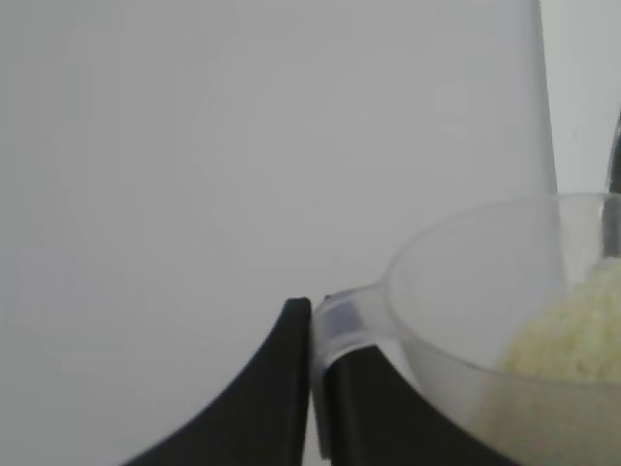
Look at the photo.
The point at (476,153) lies at roughly 19 inches from the camera.
The photo places the point at (370,254) at a depth of 19 inches.
The point at (446,425) lies at roughly 3 inches from the camera.
